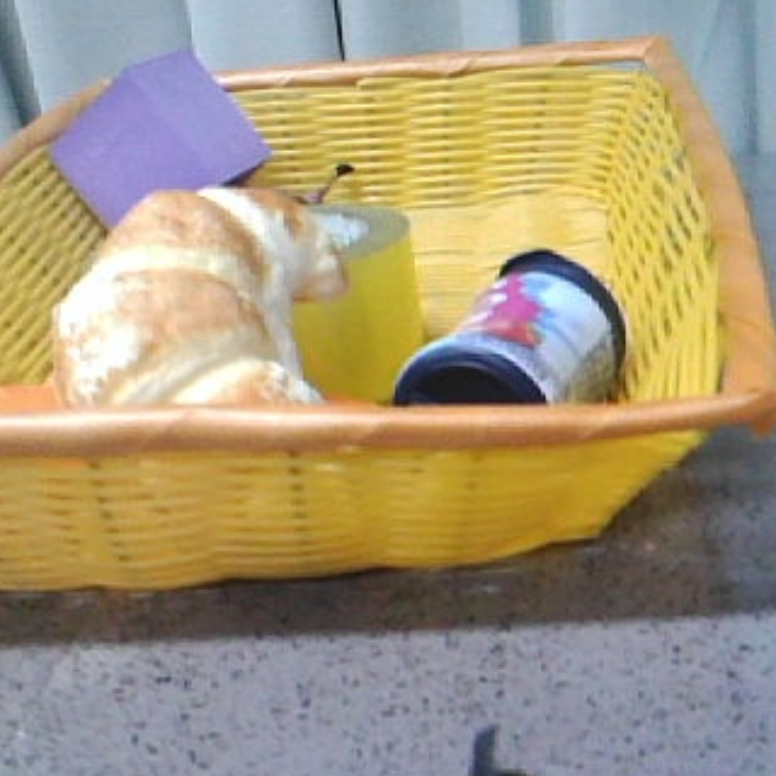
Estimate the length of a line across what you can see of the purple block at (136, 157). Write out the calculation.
Real size ~ 7.9 cm
Opposite edges: (83, 197), (225, 92)
Size in pixels = sqrt((225 - 83)**2 + (197 - 92)**2) = 177 px
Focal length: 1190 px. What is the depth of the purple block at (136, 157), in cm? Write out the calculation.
Depth = focal length * real size / size in pixels = 1190 * 7.9 / 177 = 53.1 cm
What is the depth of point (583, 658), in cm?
27.8
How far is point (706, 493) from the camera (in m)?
0.343
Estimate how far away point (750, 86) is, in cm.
70.5
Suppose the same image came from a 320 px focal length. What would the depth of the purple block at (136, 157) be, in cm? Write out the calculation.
Depth = focal length * real size / size in pixels = 320 * 7.9 / 177 = 14.3 cm
